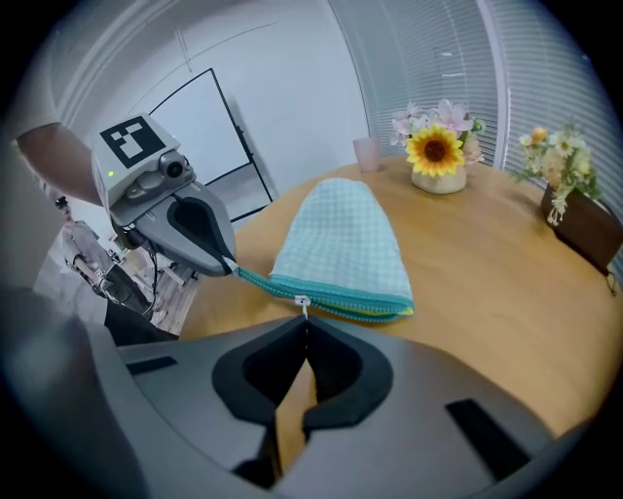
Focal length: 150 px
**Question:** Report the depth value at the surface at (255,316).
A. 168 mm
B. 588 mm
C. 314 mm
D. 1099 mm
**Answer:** A

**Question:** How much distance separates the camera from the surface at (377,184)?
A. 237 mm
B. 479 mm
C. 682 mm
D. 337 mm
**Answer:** D

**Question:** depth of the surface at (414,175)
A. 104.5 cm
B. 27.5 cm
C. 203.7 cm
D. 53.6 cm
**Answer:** B

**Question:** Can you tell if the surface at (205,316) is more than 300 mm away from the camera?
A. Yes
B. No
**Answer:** B

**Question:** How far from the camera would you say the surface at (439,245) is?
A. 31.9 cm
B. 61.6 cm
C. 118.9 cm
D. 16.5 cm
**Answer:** D

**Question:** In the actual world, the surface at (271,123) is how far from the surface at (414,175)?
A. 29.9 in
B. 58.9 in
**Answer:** B

